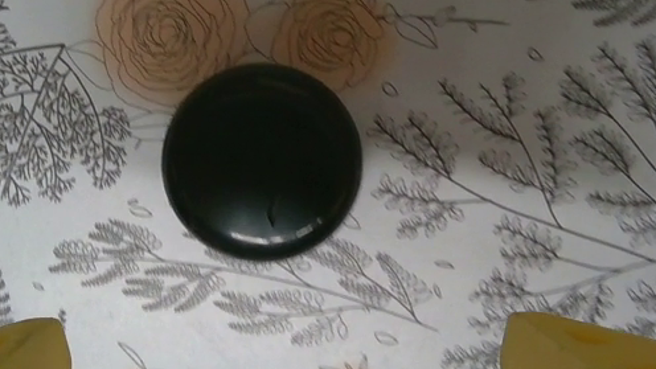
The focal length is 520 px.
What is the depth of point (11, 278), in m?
0.150
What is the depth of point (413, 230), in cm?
14.1
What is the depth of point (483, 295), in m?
0.143
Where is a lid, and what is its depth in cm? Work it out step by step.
Pixel: (262, 146)
Edges: (163, 161), (361, 161)
Apparent size = 361 - 163 = 198 px
Real size ~ 4.7 cm
Depth = focal length * real size / apparent size = 520 * 4.7 / 198 = 12.3 cm
